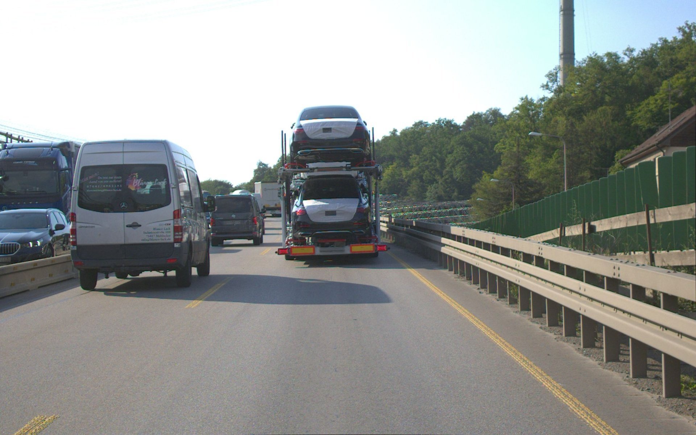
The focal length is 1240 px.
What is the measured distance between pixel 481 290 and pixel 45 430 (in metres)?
12.5

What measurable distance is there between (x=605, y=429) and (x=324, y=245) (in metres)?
20.5

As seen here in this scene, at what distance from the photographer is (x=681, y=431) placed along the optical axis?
819cm

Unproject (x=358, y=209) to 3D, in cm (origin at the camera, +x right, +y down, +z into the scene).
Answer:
(30, -8, 2802)

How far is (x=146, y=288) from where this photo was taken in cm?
2237

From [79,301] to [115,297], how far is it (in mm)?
1067

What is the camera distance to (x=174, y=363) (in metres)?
11.4

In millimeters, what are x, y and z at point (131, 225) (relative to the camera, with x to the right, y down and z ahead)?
(-3564, 201, 20634)

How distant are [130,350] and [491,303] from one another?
6.59 m

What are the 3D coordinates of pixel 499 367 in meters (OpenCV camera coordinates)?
(1.39, 1.38, 11.20)

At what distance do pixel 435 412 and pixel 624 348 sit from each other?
3.02m

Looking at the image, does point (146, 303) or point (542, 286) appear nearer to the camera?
point (542, 286)

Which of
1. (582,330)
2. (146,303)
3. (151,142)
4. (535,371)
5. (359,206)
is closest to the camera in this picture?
(535,371)

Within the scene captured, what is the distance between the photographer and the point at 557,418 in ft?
28.3

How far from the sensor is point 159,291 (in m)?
21.3

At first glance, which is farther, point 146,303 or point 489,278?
point 489,278

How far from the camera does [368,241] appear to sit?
99.6 ft

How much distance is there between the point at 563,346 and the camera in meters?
12.7

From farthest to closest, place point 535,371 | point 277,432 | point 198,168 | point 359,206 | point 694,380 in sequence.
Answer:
1. point 359,206
2. point 198,168
3. point 535,371
4. point 694,380
5. point 277,432

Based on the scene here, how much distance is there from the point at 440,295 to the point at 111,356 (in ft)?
26.3

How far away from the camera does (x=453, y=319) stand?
1545cm

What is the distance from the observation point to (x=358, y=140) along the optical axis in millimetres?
27928

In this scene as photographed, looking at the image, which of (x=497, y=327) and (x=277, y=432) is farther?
(x=497, y=327)
